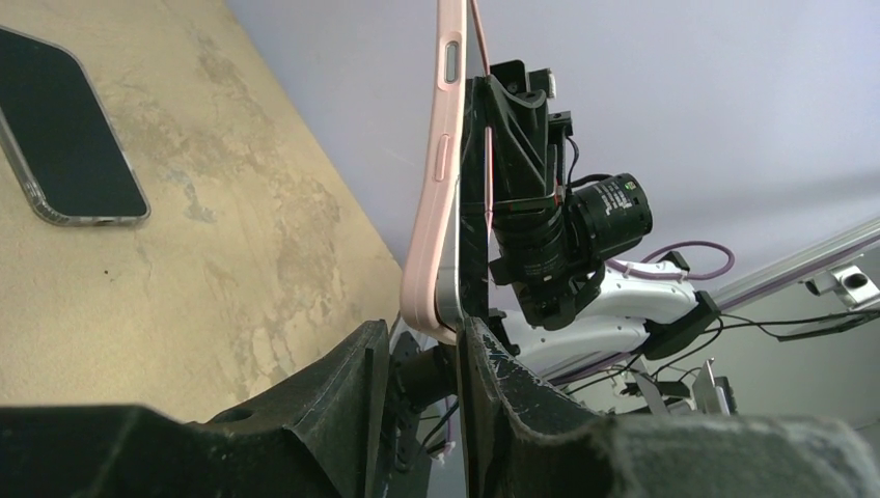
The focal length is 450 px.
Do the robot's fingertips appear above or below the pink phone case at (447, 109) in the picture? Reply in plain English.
The robot's fingertips appear below the pink phone case at (447, 109) in the picture.
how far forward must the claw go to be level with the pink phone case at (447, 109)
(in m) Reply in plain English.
Roughly 0.062 m.
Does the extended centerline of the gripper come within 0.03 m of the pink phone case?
no
